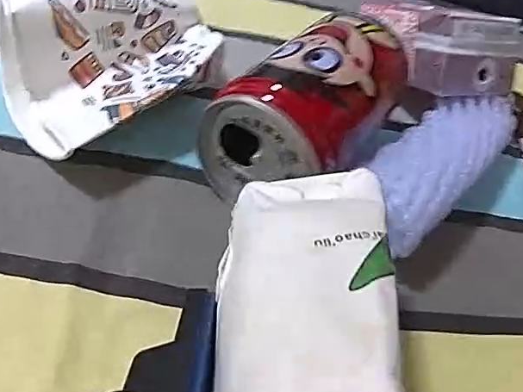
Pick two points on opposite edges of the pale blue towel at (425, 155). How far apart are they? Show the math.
Real size ≈ 3.2 cm
Edges: (401, 134), (466, 192)
Apparent size = √((466 - 401)² + (192 - 134)²) = 87 px
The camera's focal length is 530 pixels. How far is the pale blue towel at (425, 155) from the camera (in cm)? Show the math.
Depth = focal length · real size / apparent size = 530 · 3.2 / 87 = 19.5 cm
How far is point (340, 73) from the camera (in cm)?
17.4
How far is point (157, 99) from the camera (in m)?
0.19
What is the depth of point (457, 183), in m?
0.18
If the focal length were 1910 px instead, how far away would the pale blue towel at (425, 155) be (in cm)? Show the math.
Depth = focal length · real size / apparent size = 1910 · 3.2 / 87 = 70.3 cm
